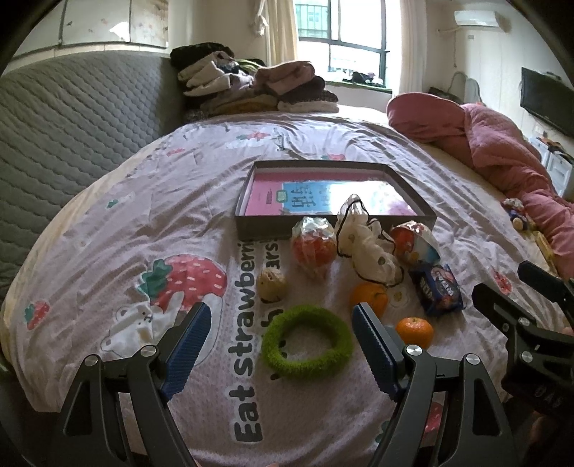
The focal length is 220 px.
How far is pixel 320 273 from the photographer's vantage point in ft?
0.740

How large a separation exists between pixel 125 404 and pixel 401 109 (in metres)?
1.209

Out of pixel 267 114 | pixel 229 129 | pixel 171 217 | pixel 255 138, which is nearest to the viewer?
pixel 171 217

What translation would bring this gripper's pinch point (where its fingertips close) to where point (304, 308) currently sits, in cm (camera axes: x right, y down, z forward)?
(1.9, 2.1, 6.5)

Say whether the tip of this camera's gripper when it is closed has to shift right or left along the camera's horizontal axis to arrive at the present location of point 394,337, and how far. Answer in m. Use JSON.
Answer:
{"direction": "right", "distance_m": 0.047}

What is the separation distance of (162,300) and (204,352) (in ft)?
0.277

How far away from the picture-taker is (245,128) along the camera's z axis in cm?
76.2

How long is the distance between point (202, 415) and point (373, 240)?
0.729 ft

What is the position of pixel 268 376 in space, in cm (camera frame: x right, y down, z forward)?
(-1.3, 11.1, 16.7)

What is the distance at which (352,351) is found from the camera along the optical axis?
165 millimetres

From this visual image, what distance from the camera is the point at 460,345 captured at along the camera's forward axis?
16.1 centimetres

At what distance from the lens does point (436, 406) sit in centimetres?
12.4

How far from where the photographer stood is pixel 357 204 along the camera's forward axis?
0.687 feet

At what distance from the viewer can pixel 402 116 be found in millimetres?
766

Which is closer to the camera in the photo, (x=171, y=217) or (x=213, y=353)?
(x=213, y=353)

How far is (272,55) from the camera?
6.108 feet

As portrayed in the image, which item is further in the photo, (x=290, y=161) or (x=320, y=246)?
(x=290, y=161)

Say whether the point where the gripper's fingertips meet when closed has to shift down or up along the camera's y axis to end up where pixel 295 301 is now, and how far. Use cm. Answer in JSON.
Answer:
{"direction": "down", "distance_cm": 2.2}

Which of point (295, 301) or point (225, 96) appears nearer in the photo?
point (295, 301)

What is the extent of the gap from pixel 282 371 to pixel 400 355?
113mm

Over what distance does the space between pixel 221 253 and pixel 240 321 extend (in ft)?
0.331

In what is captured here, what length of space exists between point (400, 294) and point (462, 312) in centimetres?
9.1

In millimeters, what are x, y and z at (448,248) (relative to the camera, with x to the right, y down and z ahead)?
(246, 2, 264)

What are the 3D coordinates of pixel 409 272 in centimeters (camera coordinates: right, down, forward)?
(14.4, 2.9, 22.5)

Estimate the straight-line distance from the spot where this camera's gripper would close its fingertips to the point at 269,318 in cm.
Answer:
8.8

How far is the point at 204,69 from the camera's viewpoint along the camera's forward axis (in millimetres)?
961

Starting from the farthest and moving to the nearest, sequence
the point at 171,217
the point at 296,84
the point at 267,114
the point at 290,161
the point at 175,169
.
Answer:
1. the point at 296,84
2. the point at 267,114
3. the point at 175,169
4. the point at 290,161
5. the point at 171,217
